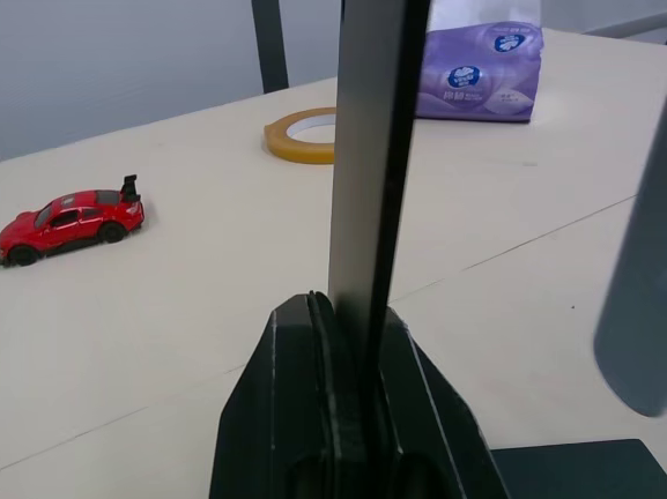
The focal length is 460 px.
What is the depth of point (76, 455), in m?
0.185
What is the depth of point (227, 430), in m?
0.063
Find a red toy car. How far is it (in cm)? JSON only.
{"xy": [90, 216], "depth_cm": 31.5}
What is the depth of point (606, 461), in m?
0.153
